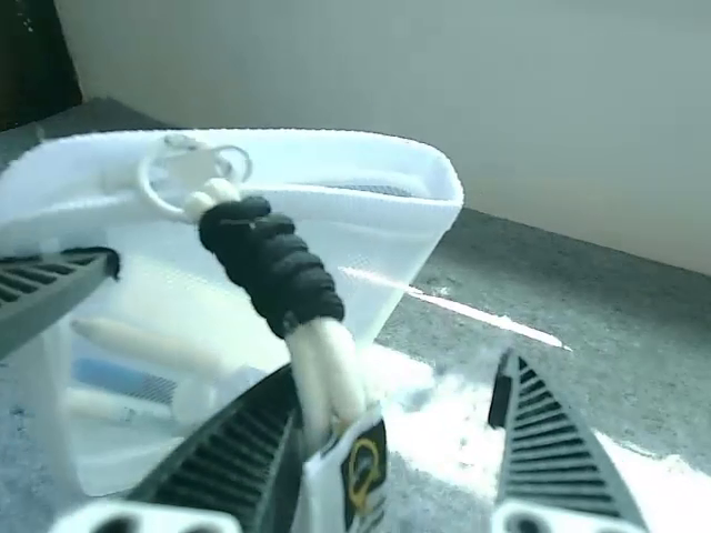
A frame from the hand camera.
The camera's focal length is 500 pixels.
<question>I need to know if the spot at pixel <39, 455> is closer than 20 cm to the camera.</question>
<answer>No</answer>
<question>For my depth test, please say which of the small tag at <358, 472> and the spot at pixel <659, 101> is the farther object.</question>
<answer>The spot at pixel <659, 101></answer>
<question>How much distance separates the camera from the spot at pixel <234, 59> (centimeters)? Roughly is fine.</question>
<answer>57 cm</answer>
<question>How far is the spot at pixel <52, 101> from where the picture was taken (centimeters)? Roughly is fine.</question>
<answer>69 cm</answer>
